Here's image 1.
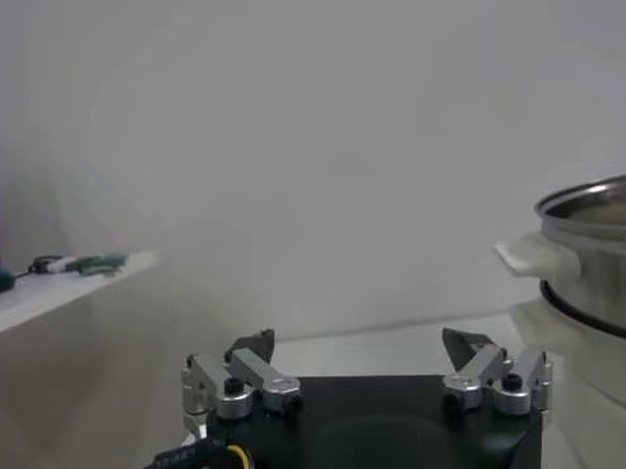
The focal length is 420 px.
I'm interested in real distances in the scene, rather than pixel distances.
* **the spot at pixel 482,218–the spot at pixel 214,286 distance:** 464 mm.
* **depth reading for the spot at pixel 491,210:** 645 mm.
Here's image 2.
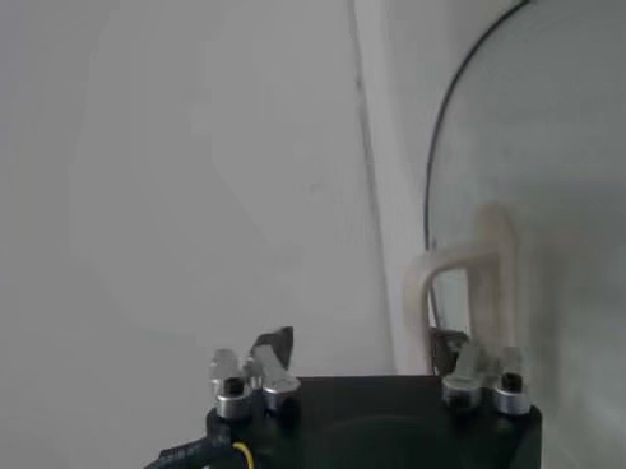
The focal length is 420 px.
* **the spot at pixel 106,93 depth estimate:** 430 mm.
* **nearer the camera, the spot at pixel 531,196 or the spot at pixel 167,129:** The spot at pixel 531,196.
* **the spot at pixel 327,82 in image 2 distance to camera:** 461 mm.
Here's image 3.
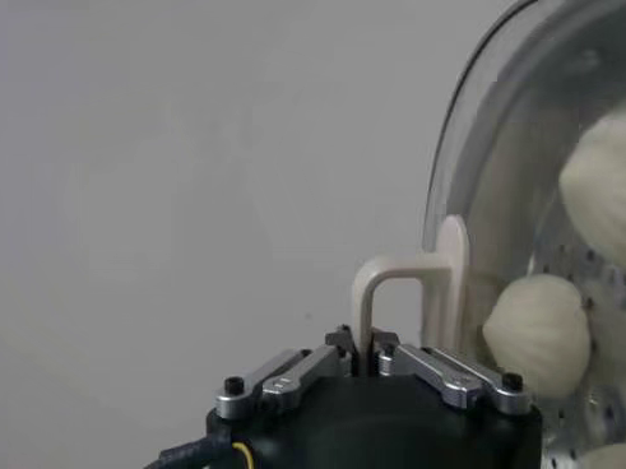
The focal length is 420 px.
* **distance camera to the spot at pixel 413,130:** 518 mm.
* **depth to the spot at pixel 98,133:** 529 mm.
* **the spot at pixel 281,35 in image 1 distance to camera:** 639 mm.
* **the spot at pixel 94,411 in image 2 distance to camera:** 475 mm.
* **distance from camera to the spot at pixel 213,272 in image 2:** 472 mm.
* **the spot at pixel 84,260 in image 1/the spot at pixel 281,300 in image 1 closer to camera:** The spot at pixel 84,260 in image 1.
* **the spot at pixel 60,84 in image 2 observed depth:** 423 mm.
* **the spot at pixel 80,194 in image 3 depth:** 532 mm.
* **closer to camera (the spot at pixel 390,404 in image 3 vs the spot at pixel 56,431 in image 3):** The spot at pixel 390,404 in image 3.
